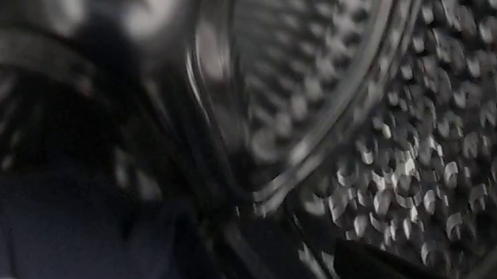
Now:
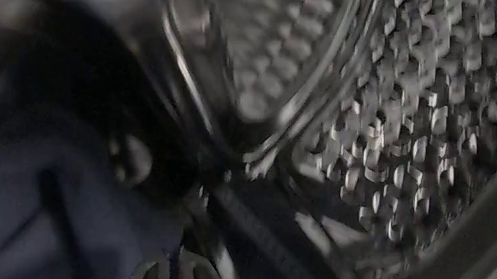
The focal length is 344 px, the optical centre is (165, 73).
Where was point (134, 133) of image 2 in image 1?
[144, 168]
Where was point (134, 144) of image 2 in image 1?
[143, 178]
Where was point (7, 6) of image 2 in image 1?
[25, 44]
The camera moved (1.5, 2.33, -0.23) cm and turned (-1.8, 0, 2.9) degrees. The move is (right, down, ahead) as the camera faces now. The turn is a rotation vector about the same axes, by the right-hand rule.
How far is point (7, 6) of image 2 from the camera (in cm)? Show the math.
Match in image 1: (25, 44)
Lens distortion: too large to triangulate
Depth ≈ 21.6 cm
